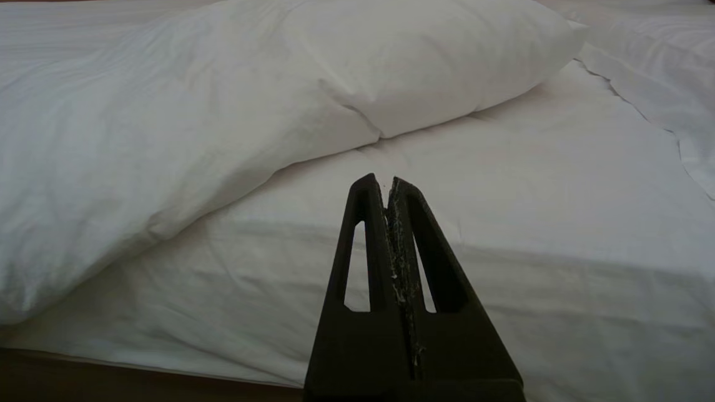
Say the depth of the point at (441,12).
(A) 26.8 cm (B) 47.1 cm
B
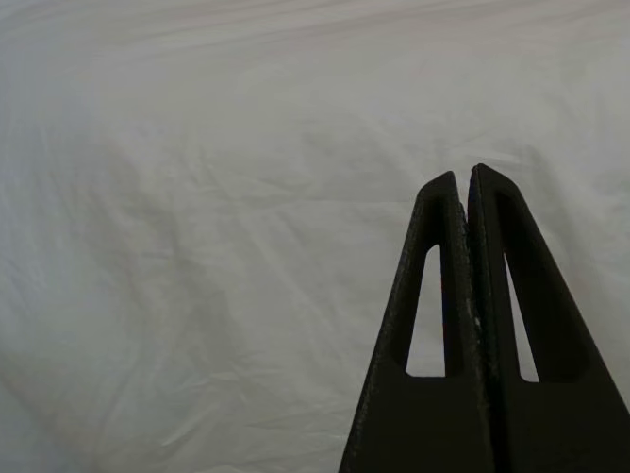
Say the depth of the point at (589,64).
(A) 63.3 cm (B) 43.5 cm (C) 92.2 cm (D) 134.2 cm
B
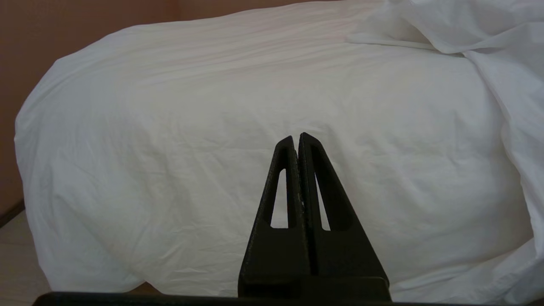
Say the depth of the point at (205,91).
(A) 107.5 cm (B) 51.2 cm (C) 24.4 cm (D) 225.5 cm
B
